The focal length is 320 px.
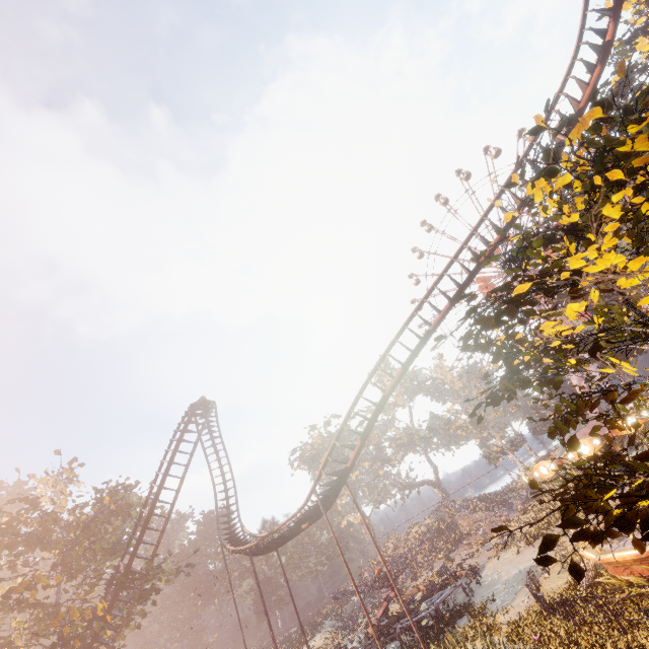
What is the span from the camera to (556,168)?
3.66 metres

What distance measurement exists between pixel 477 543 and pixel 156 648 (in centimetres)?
8016

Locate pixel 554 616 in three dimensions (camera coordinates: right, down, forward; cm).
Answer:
(1034, 1313, 1461)

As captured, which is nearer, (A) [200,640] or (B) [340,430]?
(B) [340,430]

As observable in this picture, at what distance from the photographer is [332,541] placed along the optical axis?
245 feet

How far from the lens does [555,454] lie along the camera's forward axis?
62.2 ft

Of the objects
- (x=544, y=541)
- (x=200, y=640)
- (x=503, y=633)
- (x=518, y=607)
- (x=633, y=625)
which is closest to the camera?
(x=544, y=541)

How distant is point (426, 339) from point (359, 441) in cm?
676

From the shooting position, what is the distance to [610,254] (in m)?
3.55

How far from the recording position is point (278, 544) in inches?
924

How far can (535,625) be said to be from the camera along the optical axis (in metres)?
14.6

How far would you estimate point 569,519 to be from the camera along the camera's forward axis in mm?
3160

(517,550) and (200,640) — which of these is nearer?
(517,550)

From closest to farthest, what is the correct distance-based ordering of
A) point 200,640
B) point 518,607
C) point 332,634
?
point 518,607
point 332,634
point 200,640

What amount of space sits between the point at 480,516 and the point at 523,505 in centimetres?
971

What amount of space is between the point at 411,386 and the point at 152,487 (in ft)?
179

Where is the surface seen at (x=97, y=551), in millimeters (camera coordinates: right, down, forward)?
(-16064, 16064, 23000)

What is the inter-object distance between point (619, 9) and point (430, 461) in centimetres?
6505

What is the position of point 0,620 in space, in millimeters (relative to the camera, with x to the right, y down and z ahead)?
(-20655, 18845, 20688)

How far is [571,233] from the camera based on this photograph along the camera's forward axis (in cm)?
400

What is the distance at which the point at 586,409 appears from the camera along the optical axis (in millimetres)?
4570

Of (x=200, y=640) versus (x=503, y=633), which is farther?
(x=200, y=640)

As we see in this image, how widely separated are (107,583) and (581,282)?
105ft
